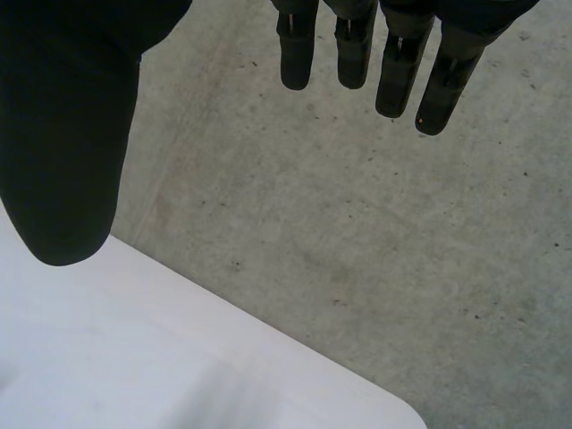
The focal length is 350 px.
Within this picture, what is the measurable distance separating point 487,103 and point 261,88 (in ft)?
1.269

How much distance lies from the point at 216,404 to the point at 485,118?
598mm

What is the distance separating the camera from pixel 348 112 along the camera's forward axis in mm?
621

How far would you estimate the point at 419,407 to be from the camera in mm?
668

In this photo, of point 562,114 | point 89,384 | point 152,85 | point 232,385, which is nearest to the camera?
point 89,384

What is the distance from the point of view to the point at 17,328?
0.396m

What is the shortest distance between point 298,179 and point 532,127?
39.8cm

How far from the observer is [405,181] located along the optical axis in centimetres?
62.0

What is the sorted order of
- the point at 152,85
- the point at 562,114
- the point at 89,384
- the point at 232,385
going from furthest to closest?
the point at 152,85, the point at 562,114, the point at 232,385, the point at 89,384

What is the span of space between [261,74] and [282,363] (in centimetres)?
50.6

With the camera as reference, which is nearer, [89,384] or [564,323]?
[89,384]

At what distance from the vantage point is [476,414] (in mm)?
653

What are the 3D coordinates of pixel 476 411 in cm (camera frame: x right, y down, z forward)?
(36.3, 37.5, 65.3)

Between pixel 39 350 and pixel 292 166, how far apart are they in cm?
45.5

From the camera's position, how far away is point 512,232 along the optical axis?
602mm

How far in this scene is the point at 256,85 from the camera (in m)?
0.639

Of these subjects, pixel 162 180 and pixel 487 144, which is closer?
pixel 487 144

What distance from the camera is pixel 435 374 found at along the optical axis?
0.656 m

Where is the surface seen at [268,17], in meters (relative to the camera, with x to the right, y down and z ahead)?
(-0.025, -0.345, 0.622)

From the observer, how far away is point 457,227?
61.6 cm

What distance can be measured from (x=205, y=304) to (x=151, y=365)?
0.684ft

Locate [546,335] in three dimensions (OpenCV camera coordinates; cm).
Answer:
(46.5, 21.9, 61.5)

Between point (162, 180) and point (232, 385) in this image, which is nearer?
point (232, 385)
